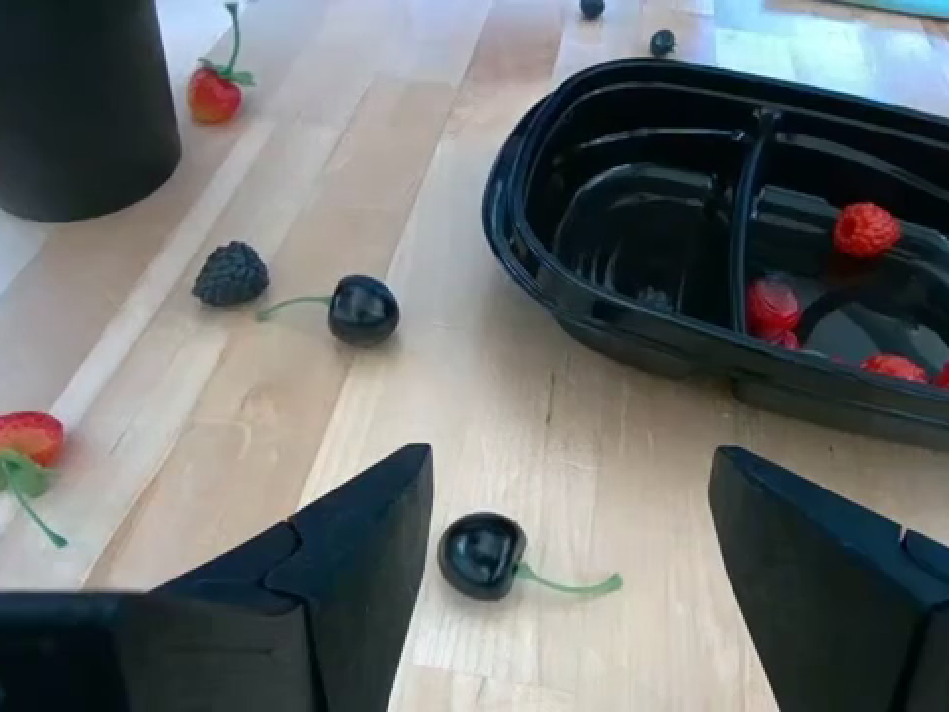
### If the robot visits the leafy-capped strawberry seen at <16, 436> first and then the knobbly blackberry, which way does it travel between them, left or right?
right

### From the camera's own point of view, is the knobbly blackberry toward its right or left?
left

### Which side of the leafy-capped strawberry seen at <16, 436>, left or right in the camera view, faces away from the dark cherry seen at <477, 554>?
left

